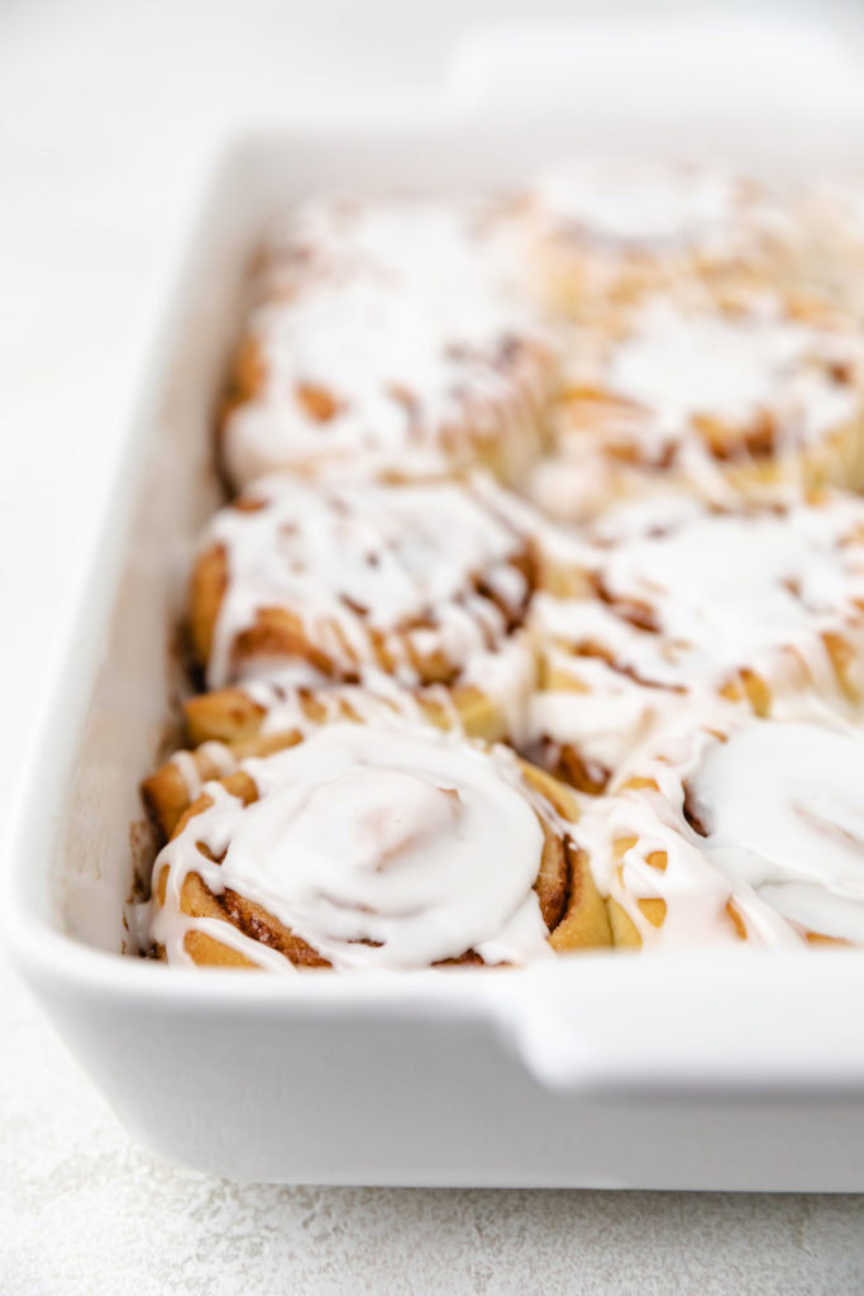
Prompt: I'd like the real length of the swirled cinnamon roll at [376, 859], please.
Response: I'd guess 8.0 centimetres.

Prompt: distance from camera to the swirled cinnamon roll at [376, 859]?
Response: About 35.0 centimetres.

